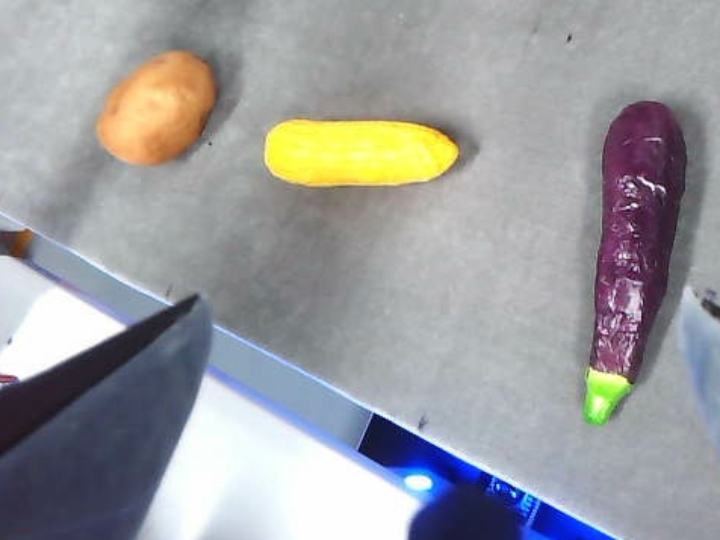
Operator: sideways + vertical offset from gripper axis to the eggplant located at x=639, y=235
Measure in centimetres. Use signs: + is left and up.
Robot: (-9.2, -7.6)
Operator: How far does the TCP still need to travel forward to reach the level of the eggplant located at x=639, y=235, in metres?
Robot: 0.191
